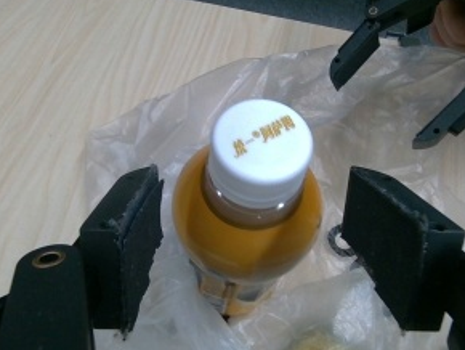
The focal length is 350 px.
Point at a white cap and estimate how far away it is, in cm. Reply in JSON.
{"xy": [262, 137], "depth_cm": 9.8}
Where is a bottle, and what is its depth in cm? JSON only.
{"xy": [247, 198], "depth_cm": 10.1}
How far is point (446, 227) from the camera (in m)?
0.069
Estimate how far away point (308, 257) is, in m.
0.248
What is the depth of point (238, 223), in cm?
11.3
